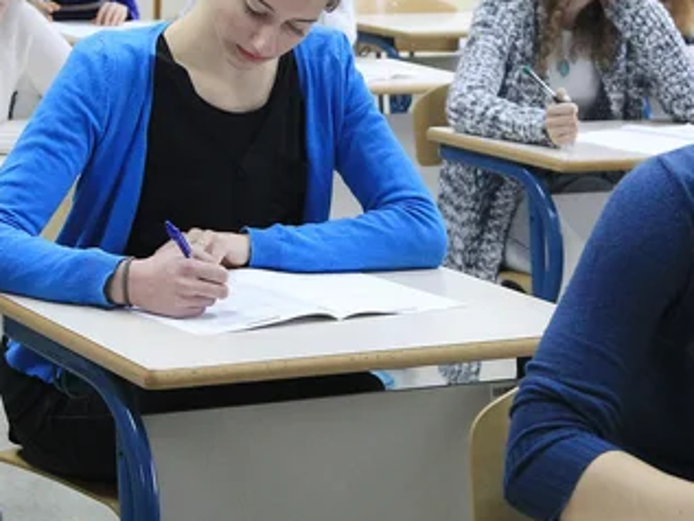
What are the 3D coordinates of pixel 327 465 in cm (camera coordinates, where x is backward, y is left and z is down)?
(-212, 2, 23)

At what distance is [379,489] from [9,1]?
4.90ft

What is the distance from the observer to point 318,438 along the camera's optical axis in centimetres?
211

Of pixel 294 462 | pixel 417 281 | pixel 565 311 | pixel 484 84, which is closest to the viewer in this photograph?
pixel 565 311

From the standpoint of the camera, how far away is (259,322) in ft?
7.02

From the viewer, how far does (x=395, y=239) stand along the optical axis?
8.23 ft

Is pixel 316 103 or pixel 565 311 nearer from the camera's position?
pixel 565 311

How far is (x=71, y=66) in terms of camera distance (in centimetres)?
240

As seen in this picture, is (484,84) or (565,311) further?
(484,84)

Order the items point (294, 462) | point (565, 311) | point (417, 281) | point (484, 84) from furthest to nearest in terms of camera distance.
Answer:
point (484, 84) → point (417, 281) → point (294, 462) → point (565, 311)

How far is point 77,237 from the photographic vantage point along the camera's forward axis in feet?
8.03

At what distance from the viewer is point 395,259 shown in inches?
99.5

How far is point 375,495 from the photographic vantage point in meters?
2.14

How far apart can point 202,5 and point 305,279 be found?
390 mm

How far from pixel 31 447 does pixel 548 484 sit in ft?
3.15

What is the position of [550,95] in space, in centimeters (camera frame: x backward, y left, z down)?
(-381, -40, -33)

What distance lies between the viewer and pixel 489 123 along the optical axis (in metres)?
3.68

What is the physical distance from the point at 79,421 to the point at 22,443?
111 millimetres

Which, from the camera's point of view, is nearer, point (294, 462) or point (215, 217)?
point (294, 462)

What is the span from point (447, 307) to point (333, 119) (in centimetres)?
41

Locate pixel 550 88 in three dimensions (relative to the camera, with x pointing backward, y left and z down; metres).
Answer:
(-3.90, -0.41, -0.35)

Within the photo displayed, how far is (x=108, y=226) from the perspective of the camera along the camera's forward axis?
2436 mm

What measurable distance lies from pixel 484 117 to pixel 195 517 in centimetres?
177
